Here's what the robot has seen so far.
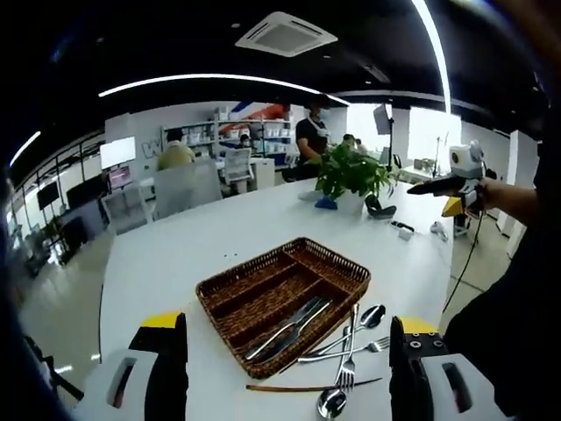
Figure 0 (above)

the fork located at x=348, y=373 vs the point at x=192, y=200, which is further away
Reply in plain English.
The point at x=192, y=200 is further.

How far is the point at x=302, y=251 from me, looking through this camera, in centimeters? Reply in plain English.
56.6 centimetres or so.

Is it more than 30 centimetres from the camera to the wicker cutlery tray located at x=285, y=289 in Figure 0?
Yes.

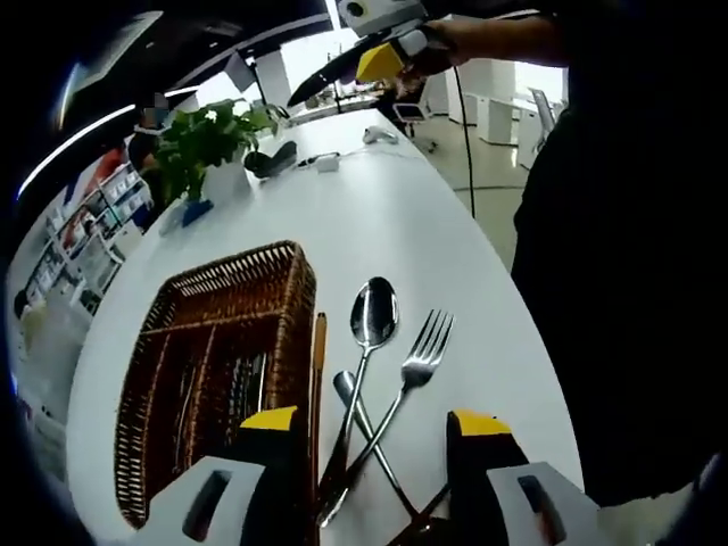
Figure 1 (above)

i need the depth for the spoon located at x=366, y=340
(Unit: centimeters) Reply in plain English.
Estimated at 21.1 centimetres.

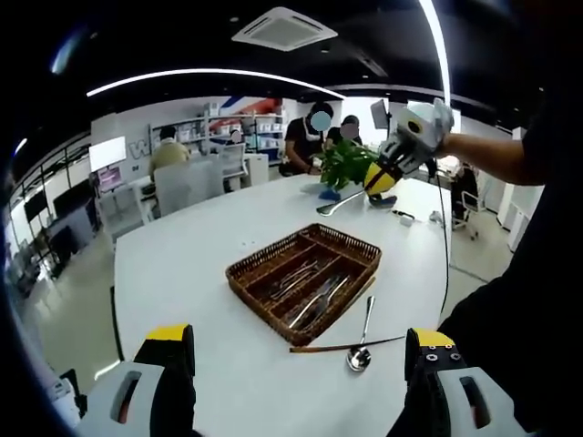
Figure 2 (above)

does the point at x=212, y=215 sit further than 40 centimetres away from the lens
Yes.

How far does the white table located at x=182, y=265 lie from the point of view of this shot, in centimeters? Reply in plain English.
50.8 centimetres or so.

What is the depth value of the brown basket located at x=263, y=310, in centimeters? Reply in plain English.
About 34.2 centimetres from the camera.

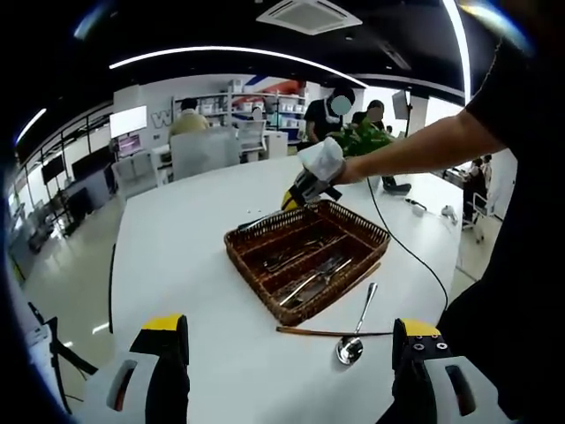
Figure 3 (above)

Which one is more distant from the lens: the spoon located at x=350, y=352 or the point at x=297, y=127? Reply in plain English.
That would be the point at x=297, y=127.

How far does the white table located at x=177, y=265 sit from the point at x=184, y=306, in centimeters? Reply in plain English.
Roughly 13.1 centimetres.

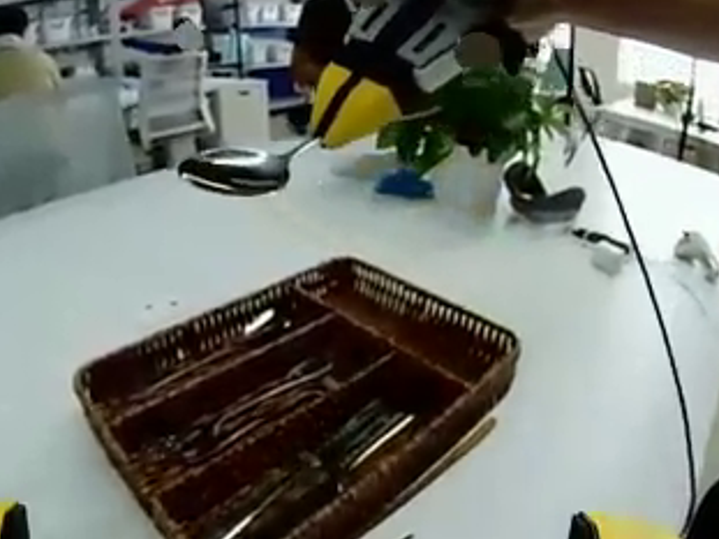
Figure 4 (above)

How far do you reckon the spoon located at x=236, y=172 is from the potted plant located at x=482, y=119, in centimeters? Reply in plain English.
Roughly 62.5 centimetres in a straight line.

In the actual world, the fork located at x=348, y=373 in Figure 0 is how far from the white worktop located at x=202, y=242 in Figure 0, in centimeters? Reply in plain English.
It's about 61.5 centimetres.

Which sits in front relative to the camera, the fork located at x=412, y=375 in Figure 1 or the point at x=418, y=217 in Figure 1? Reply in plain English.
The fork located at x=412, y=375 in Figure 1 is the nearer one.

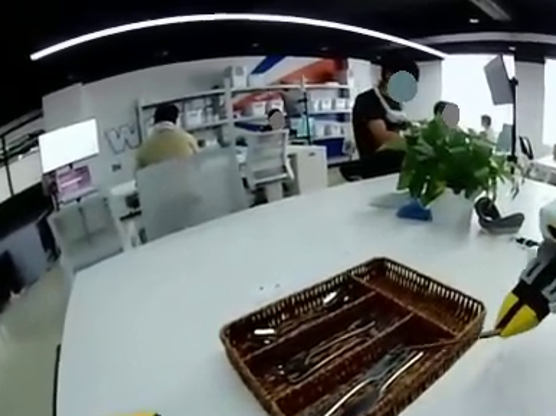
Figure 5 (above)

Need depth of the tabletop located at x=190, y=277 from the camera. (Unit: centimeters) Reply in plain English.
I'd estimate 71.8 centimetres.

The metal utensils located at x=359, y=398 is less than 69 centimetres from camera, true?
Yes.

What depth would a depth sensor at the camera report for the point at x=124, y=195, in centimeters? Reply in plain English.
Close to 275.9 centimetres.

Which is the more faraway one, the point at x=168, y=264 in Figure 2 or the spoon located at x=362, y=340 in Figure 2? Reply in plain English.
I think the point at x=168, y=264 in Figure 2.

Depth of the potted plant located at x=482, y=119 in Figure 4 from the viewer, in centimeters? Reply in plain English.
Looks like 76.7 centimetres.

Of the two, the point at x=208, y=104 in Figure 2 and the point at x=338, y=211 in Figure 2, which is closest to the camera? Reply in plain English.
The point at x=338, y=211 in Figure 2 is nearer the lens.

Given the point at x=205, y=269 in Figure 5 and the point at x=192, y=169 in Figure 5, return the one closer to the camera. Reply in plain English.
The closer one is the point at x=205, y=269 in Figure 5.

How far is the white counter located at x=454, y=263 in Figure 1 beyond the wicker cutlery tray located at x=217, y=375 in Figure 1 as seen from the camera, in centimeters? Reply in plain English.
by 8.4 centimetres

